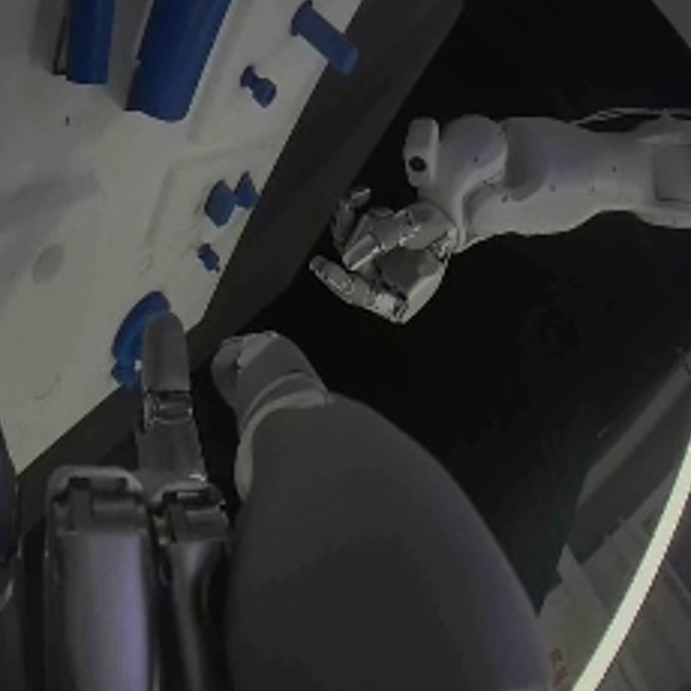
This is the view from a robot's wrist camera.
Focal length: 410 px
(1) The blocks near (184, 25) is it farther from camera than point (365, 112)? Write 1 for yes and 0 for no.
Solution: 0
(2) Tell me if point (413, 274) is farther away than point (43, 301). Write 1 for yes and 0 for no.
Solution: 1
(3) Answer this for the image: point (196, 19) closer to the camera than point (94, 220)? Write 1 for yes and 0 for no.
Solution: 1
